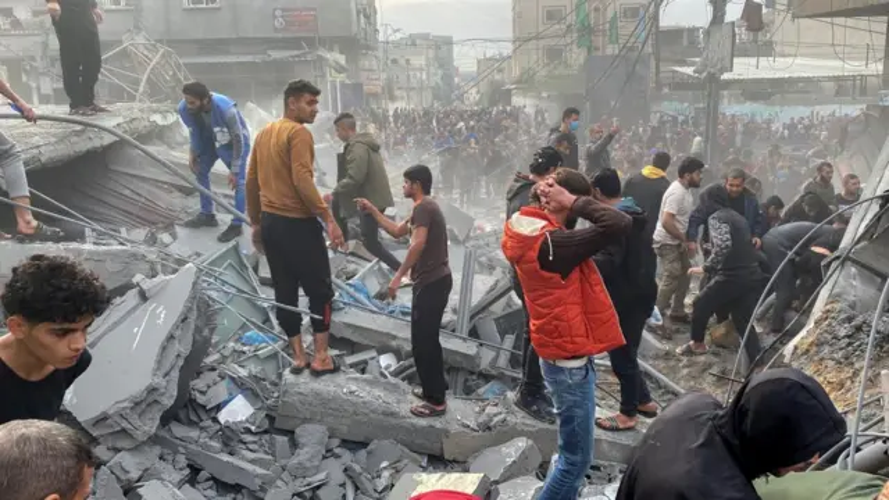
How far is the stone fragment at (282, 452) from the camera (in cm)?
425.8
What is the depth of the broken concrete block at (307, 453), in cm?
423.0
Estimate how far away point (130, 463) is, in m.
3.67
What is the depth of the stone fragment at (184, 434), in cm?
421.9
